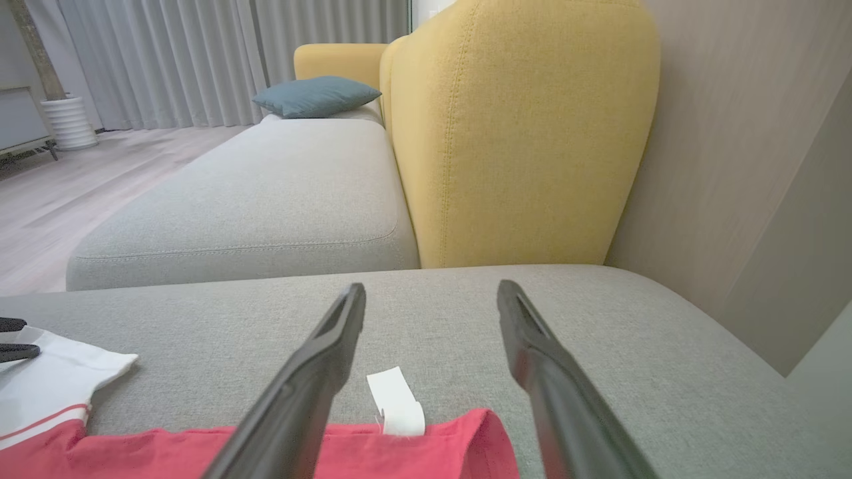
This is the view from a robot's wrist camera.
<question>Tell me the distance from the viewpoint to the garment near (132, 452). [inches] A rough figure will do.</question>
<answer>Maybe 7 in.</answer>
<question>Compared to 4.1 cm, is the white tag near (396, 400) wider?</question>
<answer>no</answer>
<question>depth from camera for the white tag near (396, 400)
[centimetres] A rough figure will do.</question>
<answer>22 cm.</answer>
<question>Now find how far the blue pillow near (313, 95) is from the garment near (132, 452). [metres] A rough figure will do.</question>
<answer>Looks like 1.55 m.</answer>
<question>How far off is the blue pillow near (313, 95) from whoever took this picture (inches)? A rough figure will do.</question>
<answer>Roughly 56 in.</answer>
